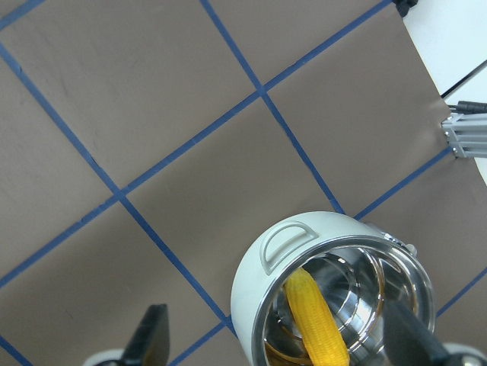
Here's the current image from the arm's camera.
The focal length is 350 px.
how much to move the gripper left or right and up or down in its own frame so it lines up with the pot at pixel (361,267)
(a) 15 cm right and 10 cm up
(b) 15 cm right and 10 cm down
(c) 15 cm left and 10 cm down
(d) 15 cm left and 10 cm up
b
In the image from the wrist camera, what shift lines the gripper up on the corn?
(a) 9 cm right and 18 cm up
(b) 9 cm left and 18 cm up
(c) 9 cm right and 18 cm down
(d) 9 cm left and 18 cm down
c
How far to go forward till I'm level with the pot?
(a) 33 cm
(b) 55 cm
a
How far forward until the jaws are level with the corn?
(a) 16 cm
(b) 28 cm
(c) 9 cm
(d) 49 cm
b
